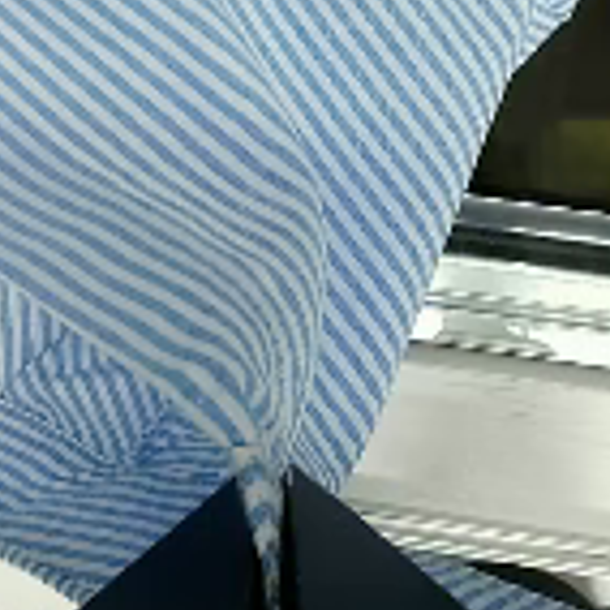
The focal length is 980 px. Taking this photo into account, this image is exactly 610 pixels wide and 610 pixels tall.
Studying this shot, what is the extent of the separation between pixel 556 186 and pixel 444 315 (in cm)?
6.4

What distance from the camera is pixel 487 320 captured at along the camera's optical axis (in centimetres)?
38.4

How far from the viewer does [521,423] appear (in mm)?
402

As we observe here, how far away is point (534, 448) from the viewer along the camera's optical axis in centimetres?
40.6

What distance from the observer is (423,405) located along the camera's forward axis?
1.323 ft

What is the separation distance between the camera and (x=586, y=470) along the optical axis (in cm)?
40.7

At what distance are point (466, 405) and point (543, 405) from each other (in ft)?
0.100

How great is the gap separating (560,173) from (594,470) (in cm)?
12.8

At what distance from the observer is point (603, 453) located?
40.3cm

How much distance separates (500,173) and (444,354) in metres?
0.075

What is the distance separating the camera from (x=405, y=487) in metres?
0.421

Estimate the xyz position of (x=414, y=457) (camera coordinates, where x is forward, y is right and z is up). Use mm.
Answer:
(414, 46, -64)

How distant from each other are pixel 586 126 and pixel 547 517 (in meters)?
0.167

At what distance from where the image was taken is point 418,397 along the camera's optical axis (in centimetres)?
40.1

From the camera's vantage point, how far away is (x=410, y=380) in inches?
15.71

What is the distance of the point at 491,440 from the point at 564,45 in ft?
0.517

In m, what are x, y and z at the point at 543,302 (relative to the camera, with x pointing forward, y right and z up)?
(0.379, 0.090, 0.001)

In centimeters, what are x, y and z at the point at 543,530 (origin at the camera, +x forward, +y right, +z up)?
(41.9, 10.2, -9.6)
